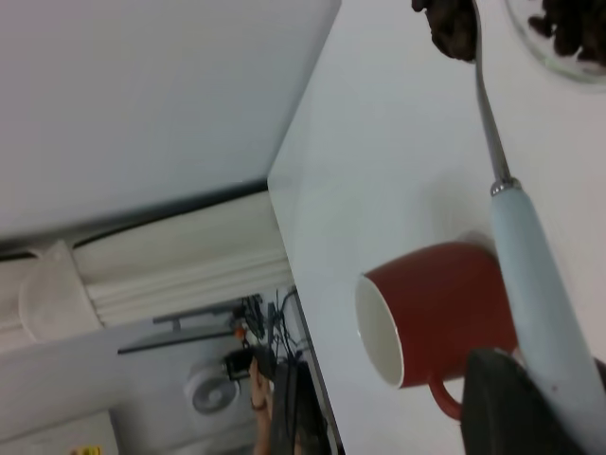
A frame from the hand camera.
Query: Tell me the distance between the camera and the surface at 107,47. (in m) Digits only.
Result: 0.508
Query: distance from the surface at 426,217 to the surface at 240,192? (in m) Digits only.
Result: 0.612
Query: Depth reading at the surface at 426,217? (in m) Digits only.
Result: 0.465
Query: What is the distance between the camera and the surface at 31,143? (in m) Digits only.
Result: 0.646
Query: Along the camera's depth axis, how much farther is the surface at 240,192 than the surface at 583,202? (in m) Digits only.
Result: 0.738
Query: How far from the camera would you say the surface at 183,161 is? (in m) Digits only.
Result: 0.817
